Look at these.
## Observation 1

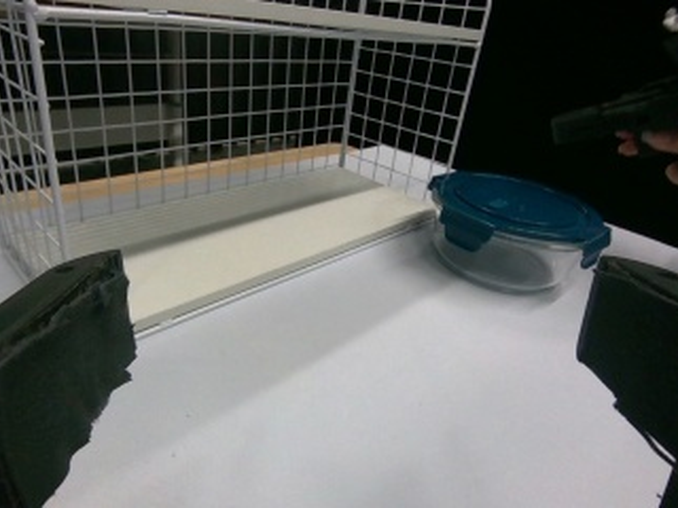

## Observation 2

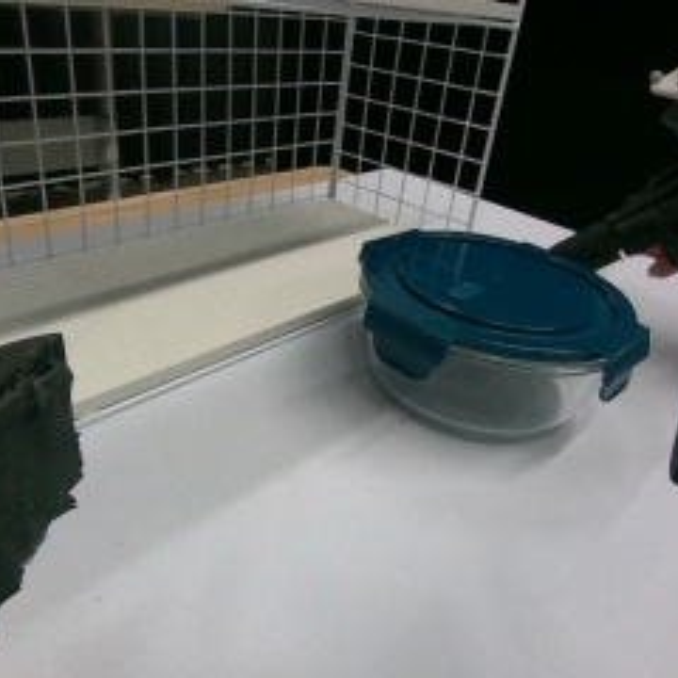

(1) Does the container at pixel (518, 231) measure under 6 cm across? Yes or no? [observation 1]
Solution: No
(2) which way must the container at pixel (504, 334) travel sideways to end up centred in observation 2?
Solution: Left
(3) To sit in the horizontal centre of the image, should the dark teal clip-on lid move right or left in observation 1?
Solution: Left
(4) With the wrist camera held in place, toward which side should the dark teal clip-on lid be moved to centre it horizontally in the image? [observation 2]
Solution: Left
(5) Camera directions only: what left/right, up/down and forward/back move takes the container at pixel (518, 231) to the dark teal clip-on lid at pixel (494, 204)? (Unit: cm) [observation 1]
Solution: Left 0.3 cm / up 2.6 cm / forward 3.8 cm
